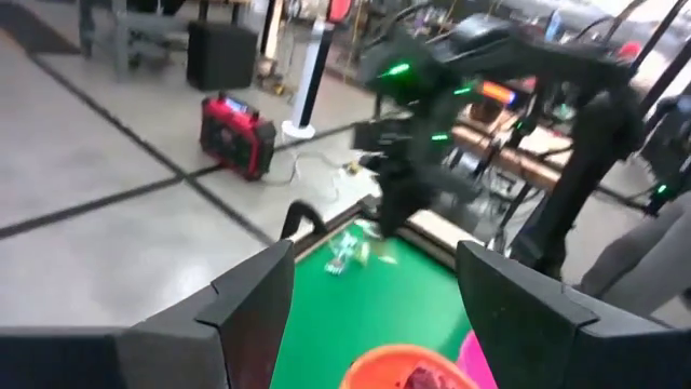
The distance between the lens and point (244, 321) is 6.7 centimeters.
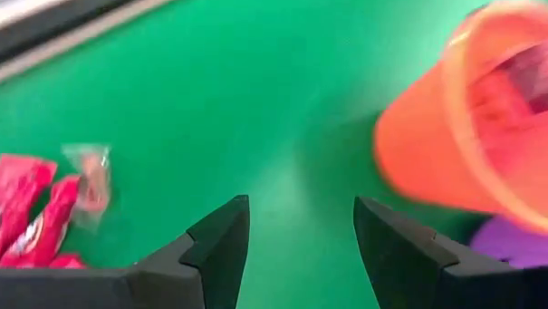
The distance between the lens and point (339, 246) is 28.5 centimeters.
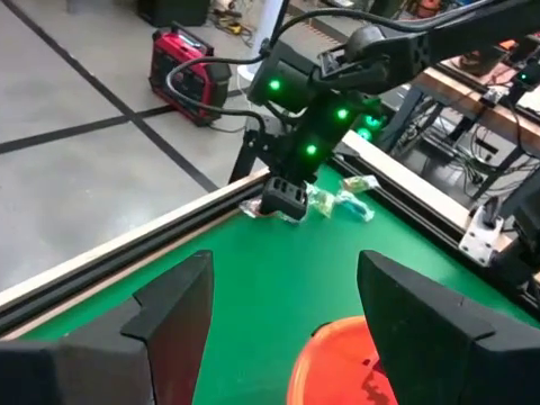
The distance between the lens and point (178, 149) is 205.0 centimeters.
